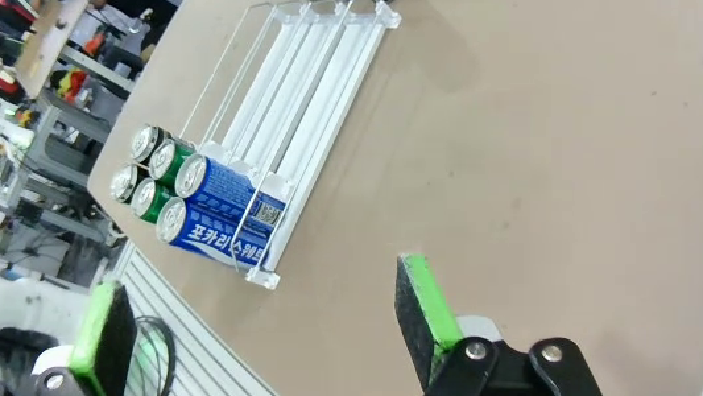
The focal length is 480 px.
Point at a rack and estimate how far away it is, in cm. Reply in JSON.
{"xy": [276, 123], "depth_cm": 66.9}
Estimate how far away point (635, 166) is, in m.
0.338
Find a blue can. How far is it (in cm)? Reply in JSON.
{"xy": [190, 229], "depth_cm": 49.4}
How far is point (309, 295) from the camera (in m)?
0.516
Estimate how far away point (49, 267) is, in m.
3.159
